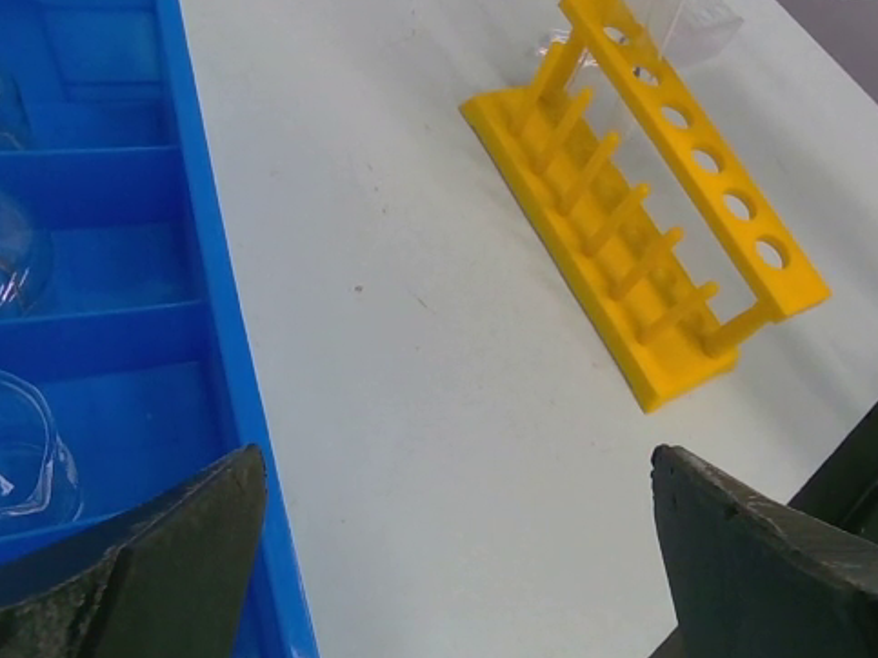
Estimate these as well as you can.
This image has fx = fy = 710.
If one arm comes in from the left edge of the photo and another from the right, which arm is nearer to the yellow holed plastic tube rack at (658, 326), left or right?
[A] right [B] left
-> [A]
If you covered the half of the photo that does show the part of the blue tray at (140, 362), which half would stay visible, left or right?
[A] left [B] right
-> [B]
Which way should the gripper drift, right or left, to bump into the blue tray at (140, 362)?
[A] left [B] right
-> [A]
